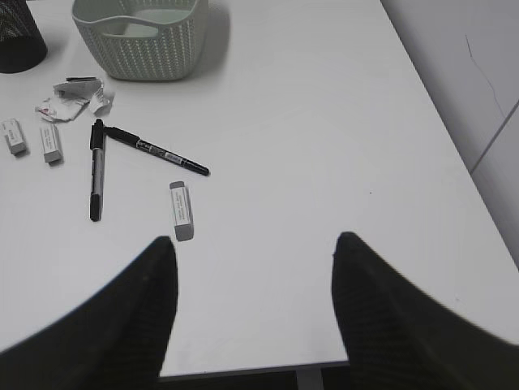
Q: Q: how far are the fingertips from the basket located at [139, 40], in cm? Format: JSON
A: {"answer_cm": 41.5}
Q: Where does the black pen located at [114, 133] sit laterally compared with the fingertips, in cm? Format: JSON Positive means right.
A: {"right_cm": -15.8}
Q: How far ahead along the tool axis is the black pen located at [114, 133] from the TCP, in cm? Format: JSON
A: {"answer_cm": 34.8}
